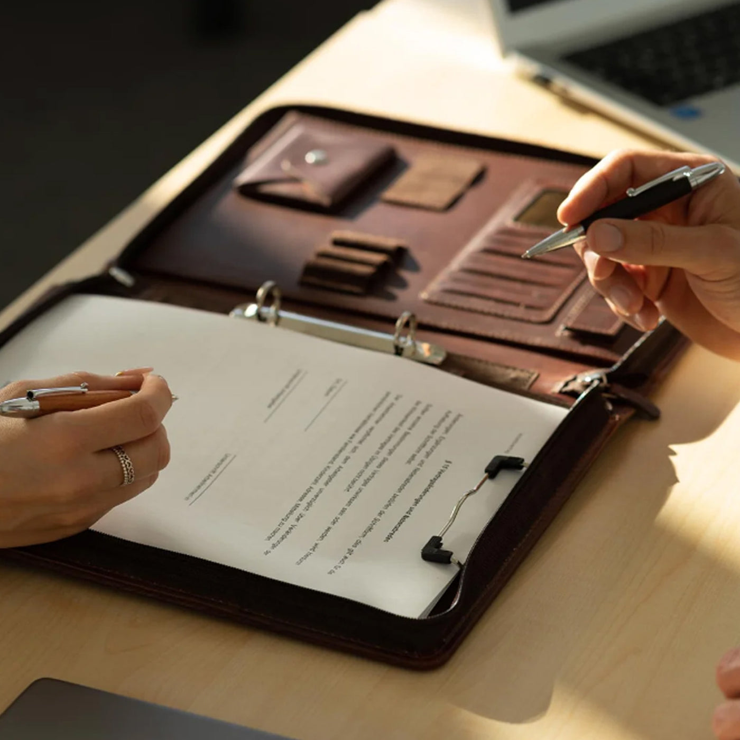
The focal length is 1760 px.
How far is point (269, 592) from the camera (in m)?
0.850
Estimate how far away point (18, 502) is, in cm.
87.2
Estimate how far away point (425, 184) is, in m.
1.176
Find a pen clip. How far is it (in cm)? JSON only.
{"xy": [55, 391], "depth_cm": 87.0}
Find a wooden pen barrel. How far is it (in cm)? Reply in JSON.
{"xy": [80, 400], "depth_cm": 87.5}
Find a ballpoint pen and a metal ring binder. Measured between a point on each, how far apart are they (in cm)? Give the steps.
Ballpoint pen: at (636, 203), depth ≈ 97.2 cm
Metal ring binder: at (341, 329), depth ≈ 101.7 cm
Gap across the image ≈ 17.7 cm
Depth gap = 101.7 − 97.2 = 4.5 cm
Straight-line distance = √(gap across the image² + depth gap²) = √(17.7² + 4.5²) = 18.3 cm
